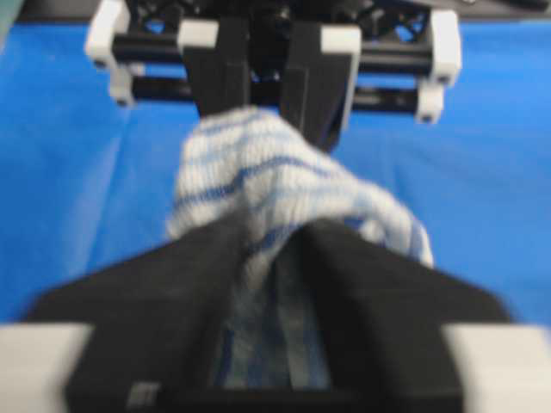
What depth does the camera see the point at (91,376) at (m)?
Estimated at 0.093 m.
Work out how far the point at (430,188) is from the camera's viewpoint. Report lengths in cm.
Its depth is about 49.4 cm.
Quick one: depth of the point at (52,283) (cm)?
It's roughly 10.0 cm from the lens.
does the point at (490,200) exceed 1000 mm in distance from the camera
No
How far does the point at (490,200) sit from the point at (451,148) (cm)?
roughly 6.8 cm
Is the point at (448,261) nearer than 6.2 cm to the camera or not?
No
